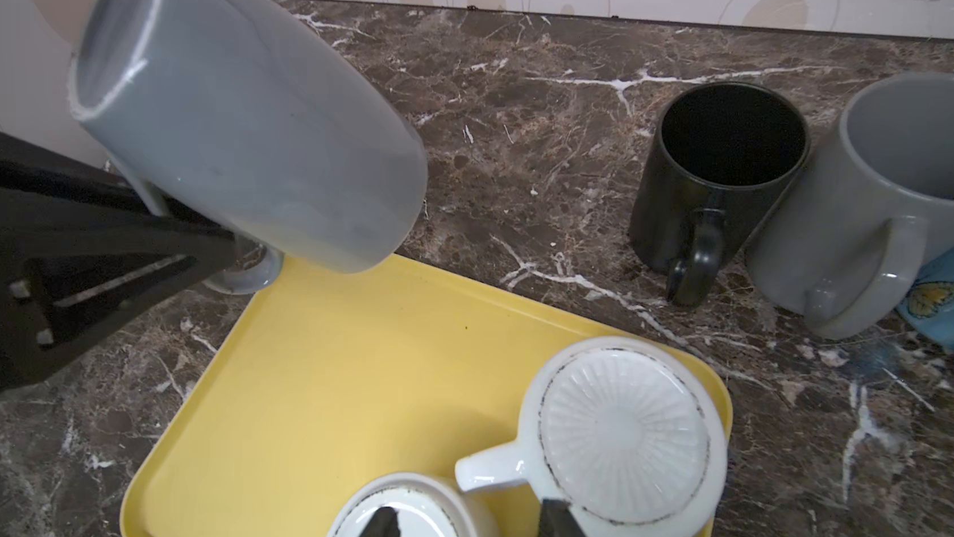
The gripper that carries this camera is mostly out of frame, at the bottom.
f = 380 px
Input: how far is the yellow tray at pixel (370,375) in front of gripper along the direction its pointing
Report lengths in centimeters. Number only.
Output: 18.9
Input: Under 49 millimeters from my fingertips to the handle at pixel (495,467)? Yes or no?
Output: No.
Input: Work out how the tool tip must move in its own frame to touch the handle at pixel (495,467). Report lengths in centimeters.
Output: 1.4 right; 6.4 down; 7.2 forward
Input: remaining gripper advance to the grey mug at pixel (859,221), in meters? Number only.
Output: 0.125
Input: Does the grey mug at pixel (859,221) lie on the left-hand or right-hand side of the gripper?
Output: right
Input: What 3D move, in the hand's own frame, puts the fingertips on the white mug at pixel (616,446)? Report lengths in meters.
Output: 0.068 right; 0.044 down; 0.065 forward
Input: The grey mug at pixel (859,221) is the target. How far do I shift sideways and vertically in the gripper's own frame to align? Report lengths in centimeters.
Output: 19.8 right; 3.6 up
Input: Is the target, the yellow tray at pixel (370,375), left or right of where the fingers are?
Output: left
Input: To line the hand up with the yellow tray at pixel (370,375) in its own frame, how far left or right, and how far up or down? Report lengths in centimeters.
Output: 7.7 left; 9.8 down
